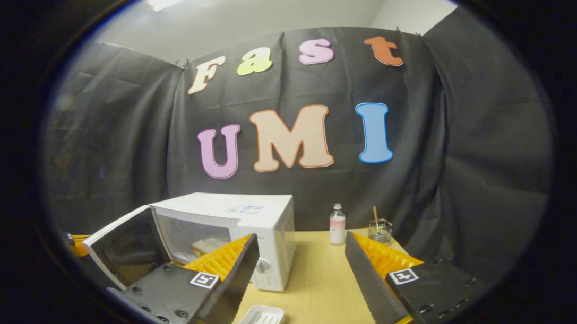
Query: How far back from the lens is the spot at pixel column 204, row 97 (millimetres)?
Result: 879 millimetres.
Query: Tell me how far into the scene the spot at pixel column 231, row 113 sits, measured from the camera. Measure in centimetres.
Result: 81 centimetres.
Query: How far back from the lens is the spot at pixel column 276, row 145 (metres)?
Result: 0.74 metres.
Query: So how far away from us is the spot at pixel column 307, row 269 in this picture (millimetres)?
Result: 422 millimetres.
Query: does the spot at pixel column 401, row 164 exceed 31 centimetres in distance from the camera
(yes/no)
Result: Yes.
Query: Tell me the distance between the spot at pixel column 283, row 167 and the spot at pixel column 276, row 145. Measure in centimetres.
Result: 11 centimetres.
